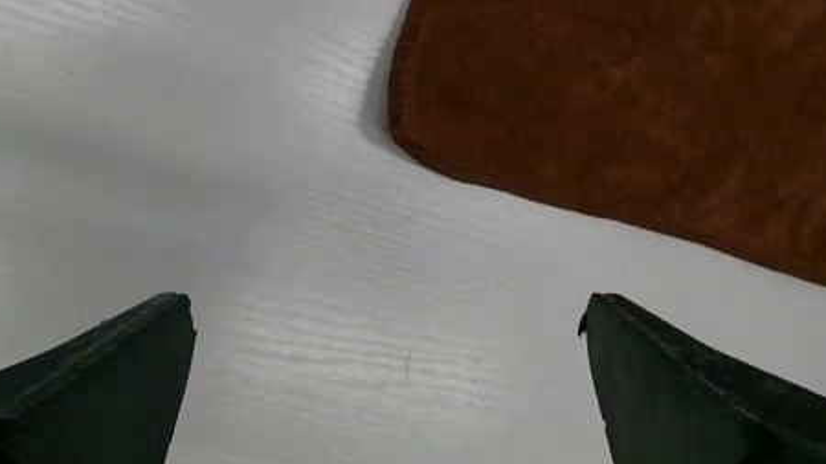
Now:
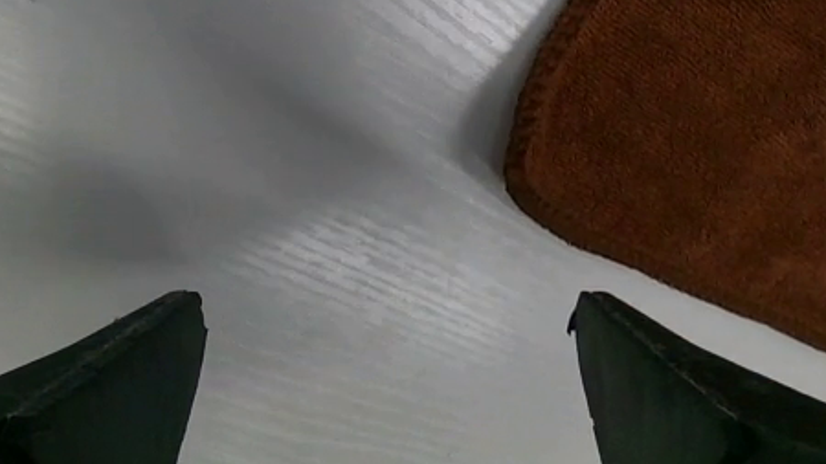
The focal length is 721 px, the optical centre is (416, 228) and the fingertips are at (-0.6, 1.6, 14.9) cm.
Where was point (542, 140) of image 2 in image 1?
[413, 108]
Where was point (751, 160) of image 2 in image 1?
[564, 100]
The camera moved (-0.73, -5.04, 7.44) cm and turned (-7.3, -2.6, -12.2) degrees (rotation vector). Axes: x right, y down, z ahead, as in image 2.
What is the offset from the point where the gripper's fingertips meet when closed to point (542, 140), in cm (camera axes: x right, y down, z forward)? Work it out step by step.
Same point in image 1: (413, 108)
Lens distortion: small
Corrected for the turn = (413, 108) rotated by (7.3, 2.6, 12.2) degrees = (482, 17)
Disparity in y = 17 − 140 = -123 px
Pixels from centre = 17 − 228 = -211 px
Depth = (focal length × move down − pixels from centre × move ahead) ÷ disparity = (721 × (-5.04) − (-211) × 7.44) ÷ (-123) = (-3633.84 − (-1569.84)) ÷ (-123) = -2064 ÷ (-123) = 16.8 cm
Right of the camera = (x − centre x) × depth ÷ focal length = (542 − 416) × 16.8 ÷ 721 = 2.9 cm
Down from the camera = (y − centre y) × depth ÷ focal length = (140 − 228) × 16.8 ÷ 721 = -2.1 cm
From the fingertips = (right, down, depth) − fingertips = (2.9, -2.1, 16.8) − (-0.6, 1.6, 14.9) = (3.5, -3.7, 1.9) cm
Would closing now pinch that exact spot? no
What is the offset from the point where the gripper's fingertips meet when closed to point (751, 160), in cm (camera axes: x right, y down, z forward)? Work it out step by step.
Same point in image 1: (564, 100)
Lens distortion: small
Corrected for the turn = (564, 100) rotated by (7.3, 2.6, 12.2) degrees = (638, 41)
Disparity in y = 41 − 160 = -119 px
Pixels from centre = 41 − 228 = -187 px
Depth = (focal length × move down − pixels from centre × move ahead) ÷ disparity = (721 × (-5.04) − (-187) × 7.44) ÷ (-119) = (-3633.84 − (-1391.28)) ÷ (-119) = -2242.56 ÷ (-119) = 18.8 cm
Right of the camera = (x − centre x) × depth ÷ focal length = (751 − 416) × 18.8 ÷ 721 = 8.7 cm
Down from the camera = (y − centre y) × depth ÷ focal length = (160 − 228) × 18.8 ÷ 721 = -1.8 cm
From the fingertips = (right, down, depth) − fingertips = (8.7, -1.8, 18.8) − (-0.6, 1.6, 14.9) = (9.3, -3.4, 3.9) cm
Would closing now pinch that exact spot? no
